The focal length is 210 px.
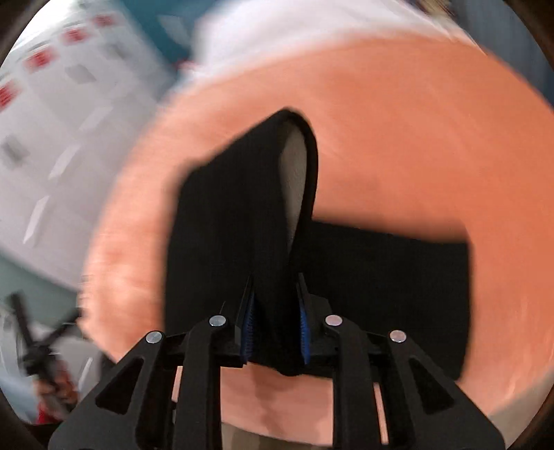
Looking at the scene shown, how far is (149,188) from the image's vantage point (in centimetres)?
54.1

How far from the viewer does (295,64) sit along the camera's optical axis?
58.9cm

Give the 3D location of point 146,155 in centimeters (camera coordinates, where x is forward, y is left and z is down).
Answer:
(70.1, 51.9, -27.8)

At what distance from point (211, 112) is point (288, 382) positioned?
738 mm

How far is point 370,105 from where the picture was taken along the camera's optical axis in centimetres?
35.4

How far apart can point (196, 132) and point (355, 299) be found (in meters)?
0.62

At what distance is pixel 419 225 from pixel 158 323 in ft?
1.38

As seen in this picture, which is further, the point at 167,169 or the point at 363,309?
the point at 167,169

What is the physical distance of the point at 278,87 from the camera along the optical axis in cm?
52.6

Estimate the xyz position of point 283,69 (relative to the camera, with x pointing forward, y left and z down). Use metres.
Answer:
(0.597, -0.019, -0.539)

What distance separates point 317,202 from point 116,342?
500mm

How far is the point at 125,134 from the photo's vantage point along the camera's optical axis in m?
1.18

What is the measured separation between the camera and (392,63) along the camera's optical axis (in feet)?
1.35

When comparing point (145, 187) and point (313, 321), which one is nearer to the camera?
point (313, 321)

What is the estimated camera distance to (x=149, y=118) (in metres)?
1.40

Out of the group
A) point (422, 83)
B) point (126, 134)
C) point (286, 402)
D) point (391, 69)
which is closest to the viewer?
point (286, 402)

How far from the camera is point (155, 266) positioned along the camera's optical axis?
1.202ft
